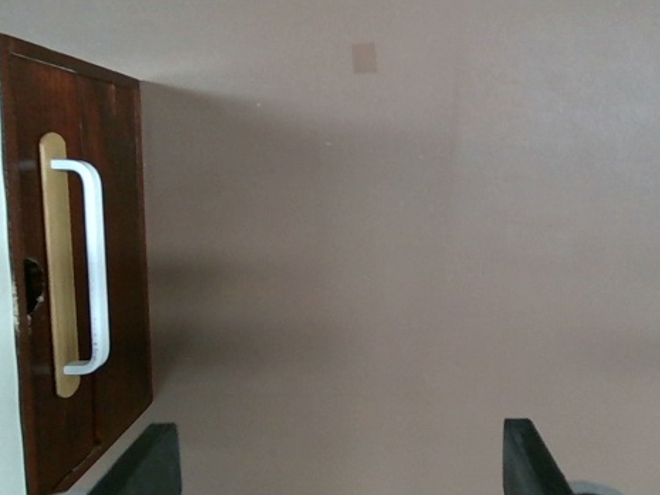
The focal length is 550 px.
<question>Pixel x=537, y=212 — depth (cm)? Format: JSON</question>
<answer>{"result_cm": 55.1}</answer>
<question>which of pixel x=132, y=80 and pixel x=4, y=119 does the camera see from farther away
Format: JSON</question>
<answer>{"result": "pixel x=132, y=80"}</answer>
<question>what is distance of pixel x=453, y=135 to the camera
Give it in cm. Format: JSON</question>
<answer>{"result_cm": 54.5}</answer>
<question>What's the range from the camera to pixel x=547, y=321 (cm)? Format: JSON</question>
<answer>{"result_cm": 57.1}</answer>
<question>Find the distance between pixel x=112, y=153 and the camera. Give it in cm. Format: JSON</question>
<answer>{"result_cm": 52.7}</answer>
